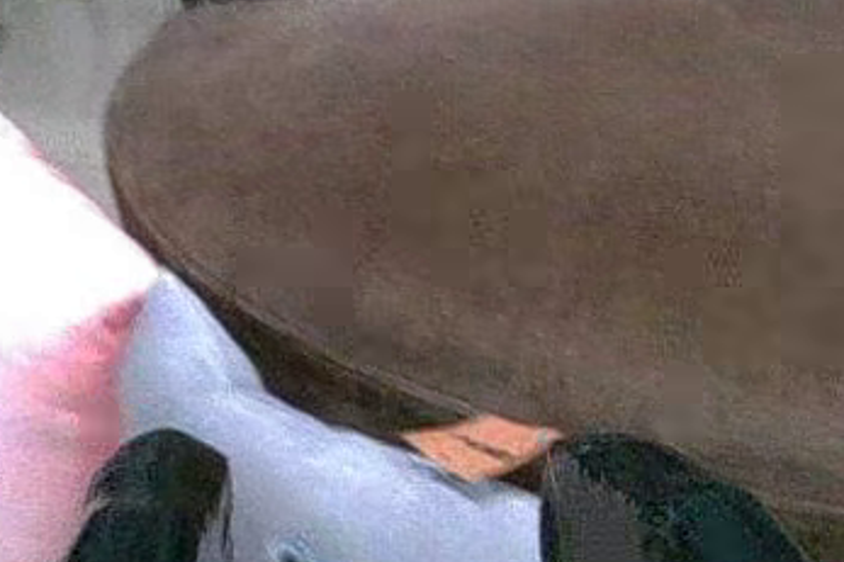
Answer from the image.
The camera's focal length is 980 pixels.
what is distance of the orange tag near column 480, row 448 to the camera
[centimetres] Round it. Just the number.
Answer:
37
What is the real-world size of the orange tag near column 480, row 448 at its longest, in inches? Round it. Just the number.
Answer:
2
